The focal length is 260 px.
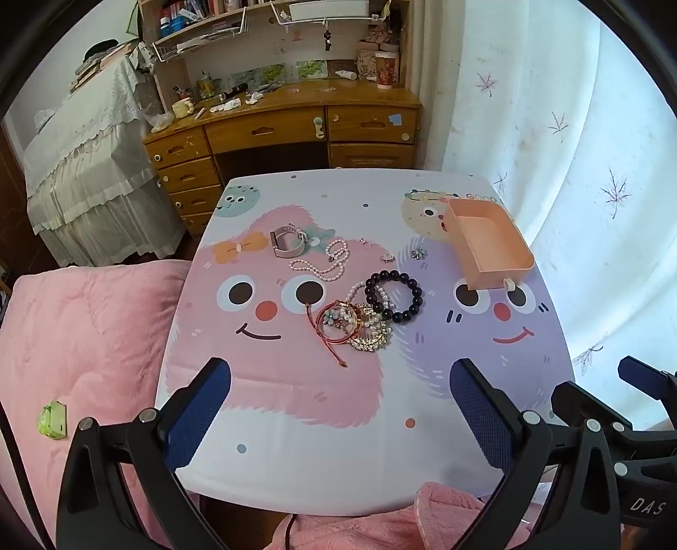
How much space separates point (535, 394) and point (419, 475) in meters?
0.207

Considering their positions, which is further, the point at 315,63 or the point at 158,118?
the point at 315,63

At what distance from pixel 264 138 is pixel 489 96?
796 mm

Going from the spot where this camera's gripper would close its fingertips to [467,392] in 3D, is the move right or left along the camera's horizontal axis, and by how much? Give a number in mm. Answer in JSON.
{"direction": "right", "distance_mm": 54}

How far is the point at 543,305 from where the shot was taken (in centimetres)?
35.4

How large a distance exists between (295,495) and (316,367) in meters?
0.172

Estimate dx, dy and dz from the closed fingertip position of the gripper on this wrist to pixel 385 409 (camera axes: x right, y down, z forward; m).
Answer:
(0.059, 0.116, 0.161)

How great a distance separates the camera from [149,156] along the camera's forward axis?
2.797 ft

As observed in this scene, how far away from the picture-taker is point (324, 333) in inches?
13.86

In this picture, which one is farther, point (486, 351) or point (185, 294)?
point (185, 294)

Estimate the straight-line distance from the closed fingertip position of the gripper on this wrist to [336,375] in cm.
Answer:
20.5

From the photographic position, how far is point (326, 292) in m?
0.388

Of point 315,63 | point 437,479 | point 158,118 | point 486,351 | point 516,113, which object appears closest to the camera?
point 437,479

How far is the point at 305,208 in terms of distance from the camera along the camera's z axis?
0.498 m

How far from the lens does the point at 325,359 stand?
0.332 meters

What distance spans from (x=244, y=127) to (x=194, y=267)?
70.1 cm

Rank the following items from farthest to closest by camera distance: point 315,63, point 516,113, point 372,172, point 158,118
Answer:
1. point 315,63
2. point 158,118
3. point 372,172
4. point 516,113

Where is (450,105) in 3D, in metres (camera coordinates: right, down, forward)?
(0.306, -0.491, 0.531)

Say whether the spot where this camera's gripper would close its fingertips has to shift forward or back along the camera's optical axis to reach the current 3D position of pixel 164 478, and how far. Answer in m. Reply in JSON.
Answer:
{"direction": "back", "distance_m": 0.090}

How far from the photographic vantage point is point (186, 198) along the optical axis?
108.2 centimetres

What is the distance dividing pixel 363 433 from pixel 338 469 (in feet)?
0.178

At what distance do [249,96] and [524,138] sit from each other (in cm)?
101.4

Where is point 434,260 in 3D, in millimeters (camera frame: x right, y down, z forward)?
(162, -44, 415)

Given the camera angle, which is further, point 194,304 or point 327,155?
point 327,155

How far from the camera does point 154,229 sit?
1106 mm

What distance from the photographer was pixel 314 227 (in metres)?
0.467

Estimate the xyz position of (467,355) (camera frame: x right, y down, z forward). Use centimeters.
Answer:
(18.1, 9.6, 32.2)
